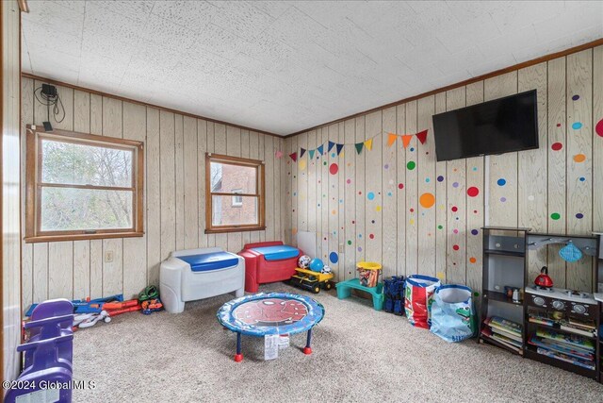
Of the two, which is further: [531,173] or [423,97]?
[423,97]

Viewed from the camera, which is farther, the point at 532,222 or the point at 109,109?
the point at 109,109

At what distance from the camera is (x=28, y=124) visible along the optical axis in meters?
2.71

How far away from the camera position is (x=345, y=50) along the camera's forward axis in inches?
88.9

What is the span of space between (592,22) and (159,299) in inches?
185

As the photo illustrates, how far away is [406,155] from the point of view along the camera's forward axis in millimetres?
3293

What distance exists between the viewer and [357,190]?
12.5ft

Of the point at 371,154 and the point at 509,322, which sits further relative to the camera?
the point at 371,154

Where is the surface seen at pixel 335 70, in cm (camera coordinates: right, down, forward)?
(33, -124, 258)

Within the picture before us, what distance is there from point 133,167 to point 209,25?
2180mm

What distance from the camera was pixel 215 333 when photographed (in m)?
2.59

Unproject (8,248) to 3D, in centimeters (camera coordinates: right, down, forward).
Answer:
(-137, 22, 128)

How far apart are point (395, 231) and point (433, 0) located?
2358 mm

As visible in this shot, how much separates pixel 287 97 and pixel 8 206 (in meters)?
2.61

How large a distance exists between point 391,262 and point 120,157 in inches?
141

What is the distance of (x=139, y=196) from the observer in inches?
132

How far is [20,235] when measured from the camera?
1.70 metres

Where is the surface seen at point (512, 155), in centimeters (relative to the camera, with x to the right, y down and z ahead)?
(197, -43, 255)

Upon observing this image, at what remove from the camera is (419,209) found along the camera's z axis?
3170 mm

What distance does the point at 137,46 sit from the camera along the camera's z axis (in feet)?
7.21

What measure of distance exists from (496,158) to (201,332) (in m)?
3.30
